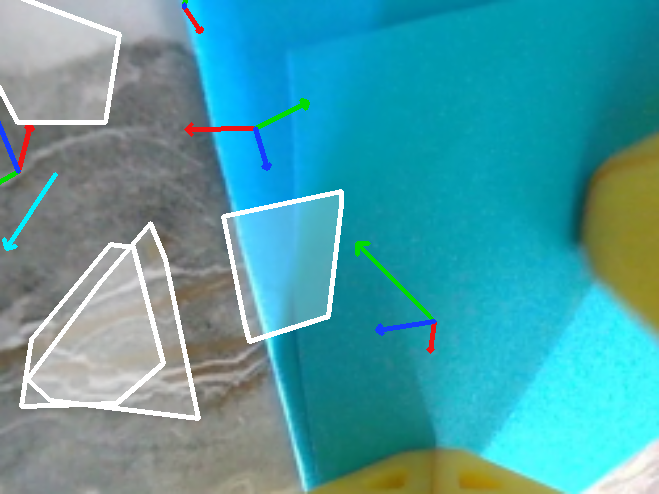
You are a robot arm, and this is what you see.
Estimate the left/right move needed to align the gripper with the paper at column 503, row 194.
For the paper at column 503, row 194: 10 mm to the right.
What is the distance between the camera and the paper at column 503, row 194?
Around 78 mm.
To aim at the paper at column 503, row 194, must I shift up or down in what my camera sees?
Up, as the camera sees it.
